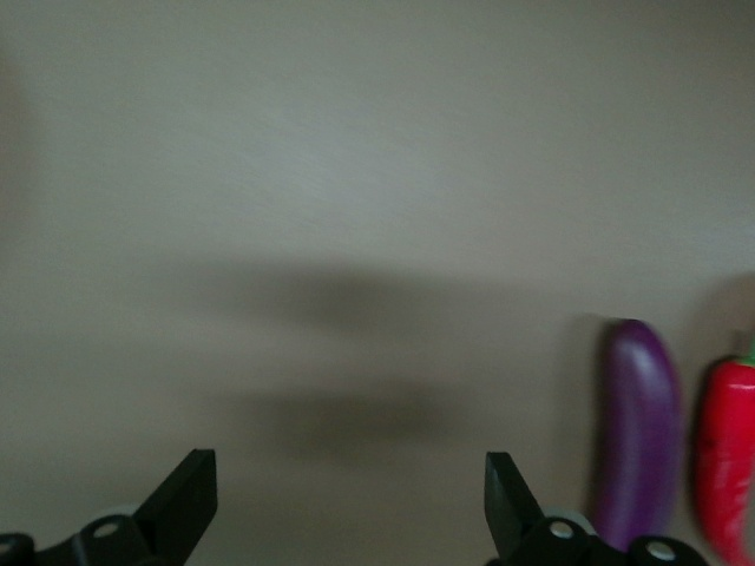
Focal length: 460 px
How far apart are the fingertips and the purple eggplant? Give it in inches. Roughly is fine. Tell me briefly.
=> 7 inches away.
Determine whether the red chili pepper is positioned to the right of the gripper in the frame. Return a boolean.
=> true
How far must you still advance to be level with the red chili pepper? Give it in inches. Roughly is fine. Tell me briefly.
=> I'd say 4 inches.
